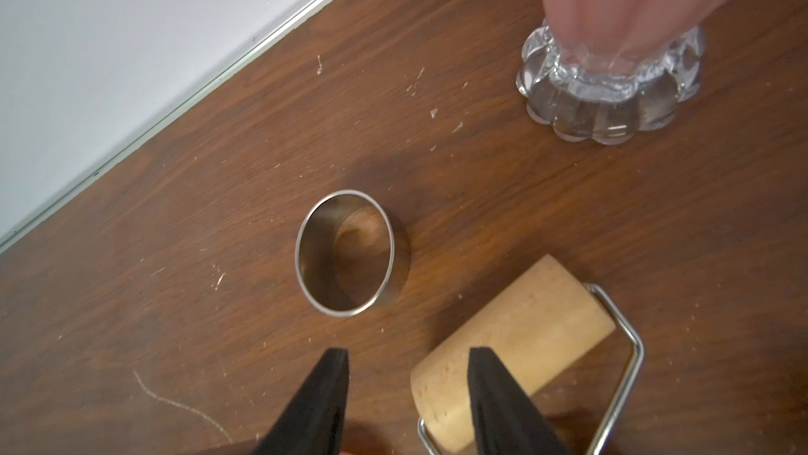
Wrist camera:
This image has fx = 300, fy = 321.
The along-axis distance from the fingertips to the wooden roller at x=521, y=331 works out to four centimetres.
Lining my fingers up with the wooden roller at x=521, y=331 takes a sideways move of six centimetres to the right.
